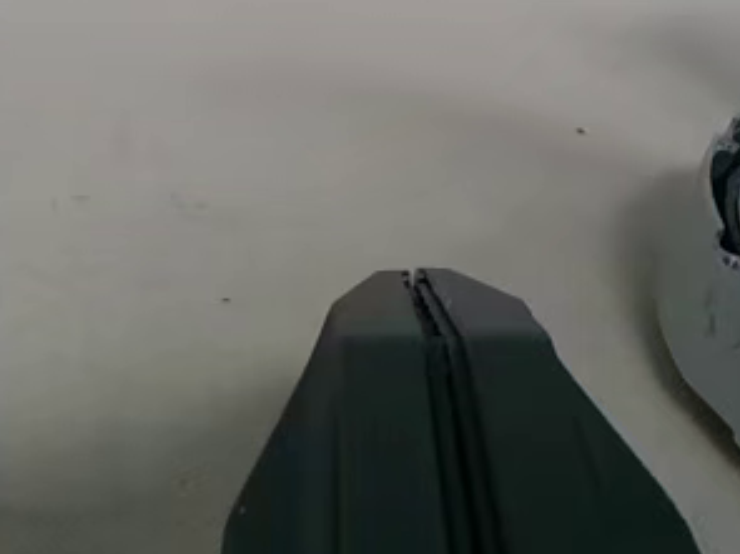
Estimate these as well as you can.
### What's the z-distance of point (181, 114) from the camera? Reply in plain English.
It's about 19.5 cm away.

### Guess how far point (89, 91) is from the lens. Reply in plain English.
Its depth is about 19.6 cm.

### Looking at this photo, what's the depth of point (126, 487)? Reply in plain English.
It's 12.6 cm away.

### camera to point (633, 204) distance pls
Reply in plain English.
Close to 19.3 cm.

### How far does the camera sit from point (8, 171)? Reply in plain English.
Roughly 17.1 cm.

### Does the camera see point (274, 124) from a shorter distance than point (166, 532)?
no

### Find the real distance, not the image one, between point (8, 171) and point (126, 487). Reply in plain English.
The distance is about 7.2 cm.

